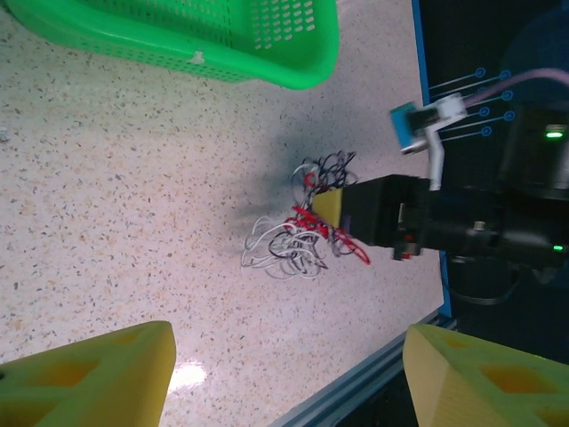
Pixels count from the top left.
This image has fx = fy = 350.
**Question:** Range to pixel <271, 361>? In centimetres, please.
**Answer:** 35.6 cm

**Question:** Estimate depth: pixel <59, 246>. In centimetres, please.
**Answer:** 23.4 cm

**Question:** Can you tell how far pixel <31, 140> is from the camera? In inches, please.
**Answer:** 8.9 in

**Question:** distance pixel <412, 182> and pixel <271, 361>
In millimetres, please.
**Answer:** 226 mm

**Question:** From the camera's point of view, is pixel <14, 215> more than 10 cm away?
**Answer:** Yes

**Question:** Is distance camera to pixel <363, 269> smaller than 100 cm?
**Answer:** Yes

